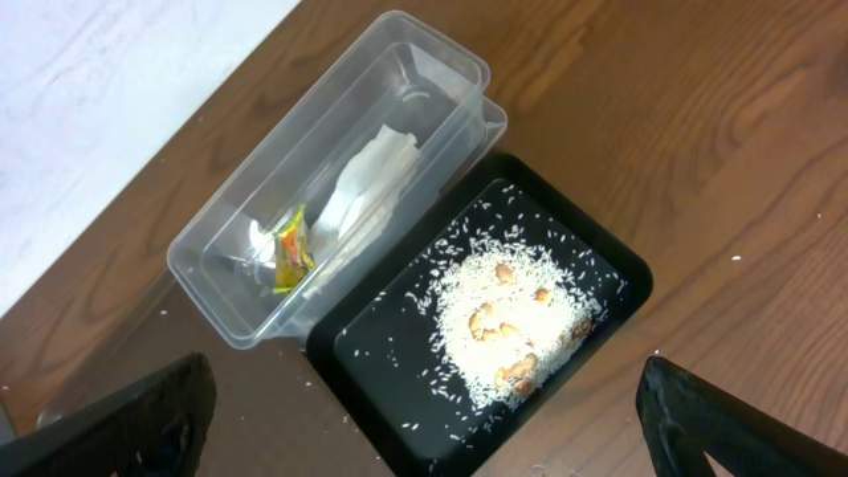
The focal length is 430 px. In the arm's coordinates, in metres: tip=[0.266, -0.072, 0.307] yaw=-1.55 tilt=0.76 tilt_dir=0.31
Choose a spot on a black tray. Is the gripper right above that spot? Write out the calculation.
Black tray: pixel (369, 353)
Spot straight below the gripper: (514, 374)
Gap right in the image: about -0.139 m
Gap up in the image: about 0.019 m
Image right, in the arm's axes = (cos(yaw), sin(yaw)) = (cos(-1.55), sin(-1.55)) = (0.021, -1.000)
Image up, in the arm's axes = (-sin(yaw), cos(yaw)) = (1.000, 0.021)
Move = gap right * image right + gap up * image up = -0.139 * (0.021, -1.000) + 0.019 * (1.000, 0.021) = (0.016, 0.139) m
New position = tip + move = (0.266, -0.072) + (0.016, 0.139) = (0.282, 0.067) m
Length of the move = sqrt(0.016^2 + 0.139^2) = 0.140 m
Lined up (within 0.02 m)? 0.140 >= 0.02, so no
